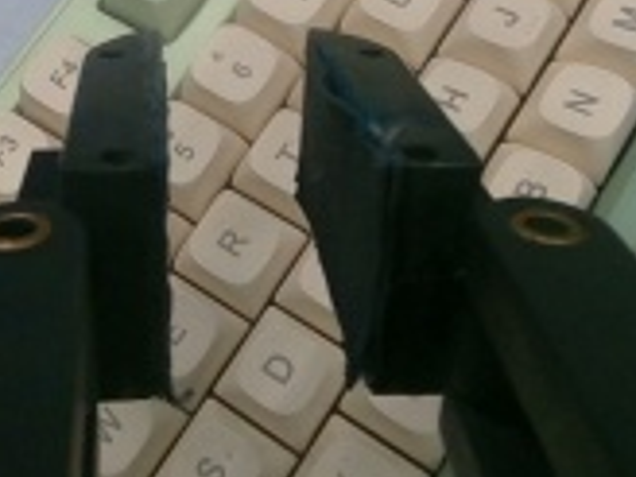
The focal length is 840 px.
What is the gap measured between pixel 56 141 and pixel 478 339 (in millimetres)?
96

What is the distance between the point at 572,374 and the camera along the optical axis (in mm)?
66

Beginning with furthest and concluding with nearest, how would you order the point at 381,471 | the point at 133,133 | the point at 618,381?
1. the point at 381,471
2. the point at 133,133
3. the point at 618,381

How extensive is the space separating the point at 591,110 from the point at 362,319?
3.02 inches

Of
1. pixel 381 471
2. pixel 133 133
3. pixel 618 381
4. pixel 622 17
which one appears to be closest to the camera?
pixel 618 381

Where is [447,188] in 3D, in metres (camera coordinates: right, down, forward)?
(0.012, -0.005, 0.085)

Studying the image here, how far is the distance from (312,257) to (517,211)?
65mm

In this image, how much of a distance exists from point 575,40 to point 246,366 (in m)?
0.083

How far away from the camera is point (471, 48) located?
157mm

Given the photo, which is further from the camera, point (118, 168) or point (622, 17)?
point (622, 17)

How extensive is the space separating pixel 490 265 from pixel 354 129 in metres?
0.021

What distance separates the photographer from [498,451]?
3.34 inches

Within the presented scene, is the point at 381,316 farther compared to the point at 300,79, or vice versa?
the point at 300,79

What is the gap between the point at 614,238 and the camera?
8.2cm

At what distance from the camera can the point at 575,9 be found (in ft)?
0.531

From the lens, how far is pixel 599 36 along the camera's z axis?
15.4 centimetres

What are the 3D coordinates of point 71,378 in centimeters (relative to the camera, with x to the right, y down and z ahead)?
(-1.8, 1.0, 6.0)

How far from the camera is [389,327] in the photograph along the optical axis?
91mm

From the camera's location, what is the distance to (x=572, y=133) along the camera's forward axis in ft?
0.488

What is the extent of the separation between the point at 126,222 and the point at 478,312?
1.38 inches

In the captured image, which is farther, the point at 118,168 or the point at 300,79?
the point at 300,79

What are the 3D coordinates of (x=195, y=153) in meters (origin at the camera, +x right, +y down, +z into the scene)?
(-0.022, -0.015, 0.151)

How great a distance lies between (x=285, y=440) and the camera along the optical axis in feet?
0.456
